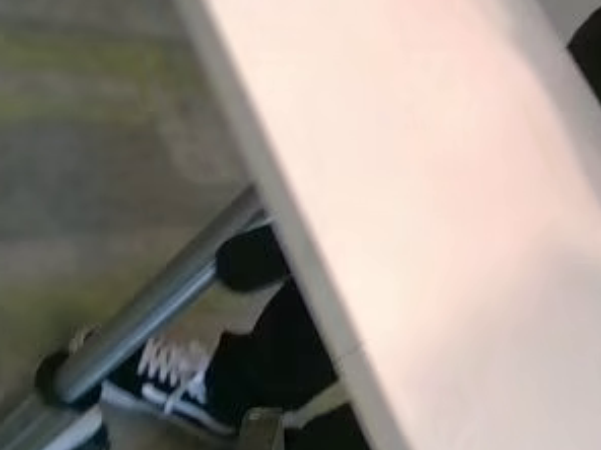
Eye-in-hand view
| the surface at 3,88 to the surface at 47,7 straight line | 0.24m |
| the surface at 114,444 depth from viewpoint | 1.09m |
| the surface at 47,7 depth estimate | 1.47m |
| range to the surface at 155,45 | 1.60m |
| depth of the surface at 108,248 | 1.27m |
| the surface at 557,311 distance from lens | 0.39m |
